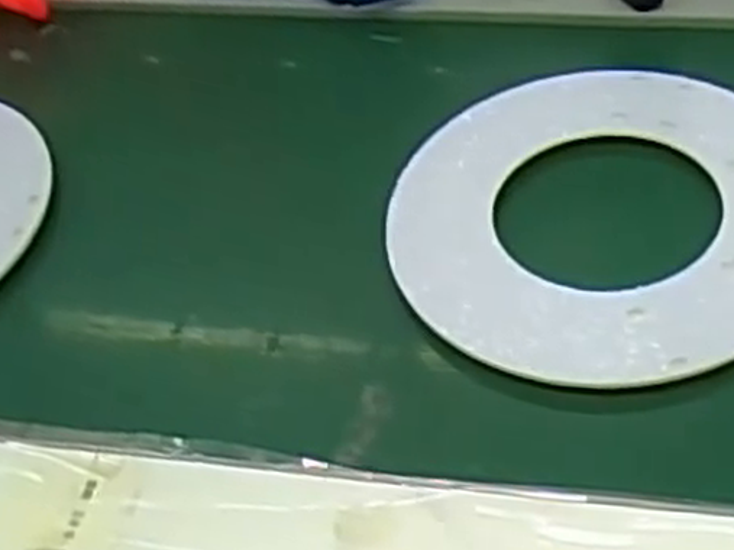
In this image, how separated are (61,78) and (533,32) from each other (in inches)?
10.41

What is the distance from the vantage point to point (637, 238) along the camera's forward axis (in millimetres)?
544

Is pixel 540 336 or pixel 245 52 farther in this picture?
pixel 245 52

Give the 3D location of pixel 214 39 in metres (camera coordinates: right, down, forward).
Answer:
(-0.083, -0.131, 0.656)

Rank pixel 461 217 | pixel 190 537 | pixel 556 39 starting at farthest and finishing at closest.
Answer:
1. pixel 556 39
2. pixel 461 217
3. pixel 190 537

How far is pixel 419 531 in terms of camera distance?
0.411m

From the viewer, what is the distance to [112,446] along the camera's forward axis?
0.460m

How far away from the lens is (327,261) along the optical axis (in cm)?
55.5

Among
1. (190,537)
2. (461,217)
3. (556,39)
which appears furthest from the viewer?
(556,39)

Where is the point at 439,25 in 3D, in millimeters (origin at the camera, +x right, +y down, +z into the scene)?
(40, -137, 633)

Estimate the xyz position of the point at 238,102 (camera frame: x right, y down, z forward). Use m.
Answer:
(-0.069, -0.094, 0.639)

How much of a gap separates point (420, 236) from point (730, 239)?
0.442 ft

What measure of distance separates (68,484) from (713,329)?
255 millimetres

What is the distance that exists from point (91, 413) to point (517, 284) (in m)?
0.189

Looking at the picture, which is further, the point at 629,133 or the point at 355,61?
the point at 355,61

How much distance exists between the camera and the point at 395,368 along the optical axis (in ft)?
1.553

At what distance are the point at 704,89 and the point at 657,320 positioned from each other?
0.480 ft

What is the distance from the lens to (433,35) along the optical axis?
63.2 cm

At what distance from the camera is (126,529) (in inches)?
17.16

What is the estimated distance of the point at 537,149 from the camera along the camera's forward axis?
0.531 meters

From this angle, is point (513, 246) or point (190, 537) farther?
point (513, 246)

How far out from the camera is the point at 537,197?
0.539 meters

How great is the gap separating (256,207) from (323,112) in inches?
2.68
